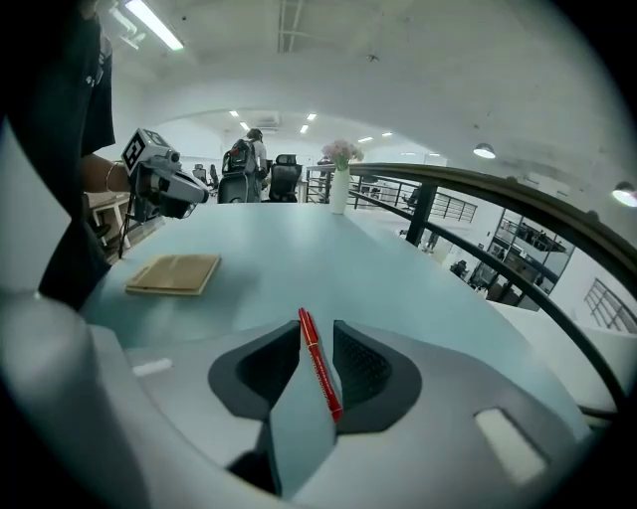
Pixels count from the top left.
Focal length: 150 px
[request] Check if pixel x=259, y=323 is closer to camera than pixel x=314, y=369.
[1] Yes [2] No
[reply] 2
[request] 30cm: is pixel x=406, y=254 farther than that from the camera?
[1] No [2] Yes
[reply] 2
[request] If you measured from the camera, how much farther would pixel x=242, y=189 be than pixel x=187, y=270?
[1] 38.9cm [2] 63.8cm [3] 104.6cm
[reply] 3
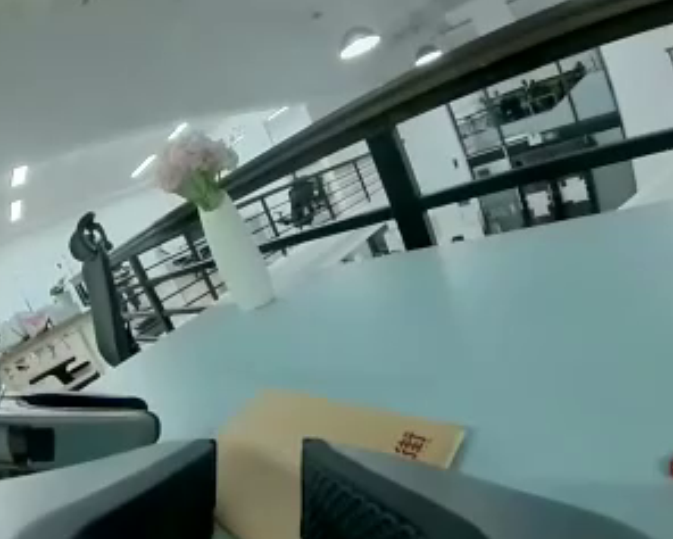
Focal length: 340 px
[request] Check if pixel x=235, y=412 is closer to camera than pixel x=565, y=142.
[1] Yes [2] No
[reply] 1
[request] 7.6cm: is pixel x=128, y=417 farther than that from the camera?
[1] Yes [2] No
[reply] 1
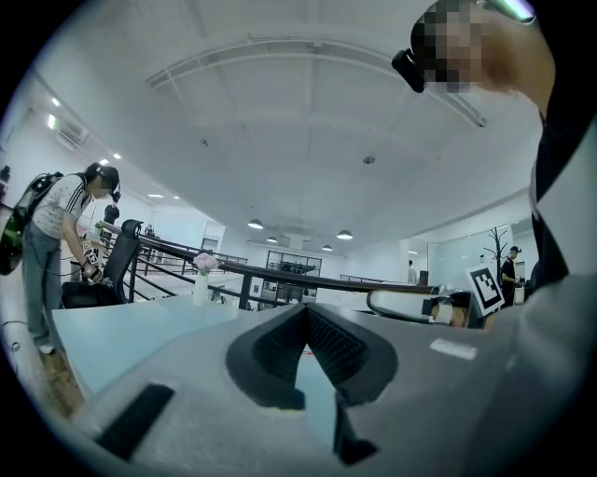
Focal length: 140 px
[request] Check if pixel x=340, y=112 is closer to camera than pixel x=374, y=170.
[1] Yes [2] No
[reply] 1
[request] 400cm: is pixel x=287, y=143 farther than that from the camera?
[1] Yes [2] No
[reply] 2
